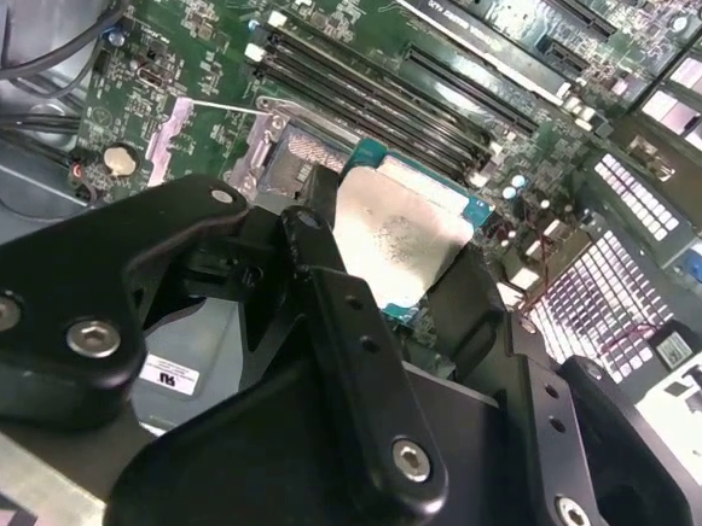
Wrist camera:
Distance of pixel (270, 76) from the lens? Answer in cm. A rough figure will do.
27 centimetres
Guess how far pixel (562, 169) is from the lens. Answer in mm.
300 millimetres
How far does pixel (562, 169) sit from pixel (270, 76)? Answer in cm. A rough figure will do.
19 centimetres
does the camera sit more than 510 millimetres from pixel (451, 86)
no
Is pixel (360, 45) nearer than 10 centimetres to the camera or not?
no
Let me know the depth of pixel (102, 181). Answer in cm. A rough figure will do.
32 centimetres
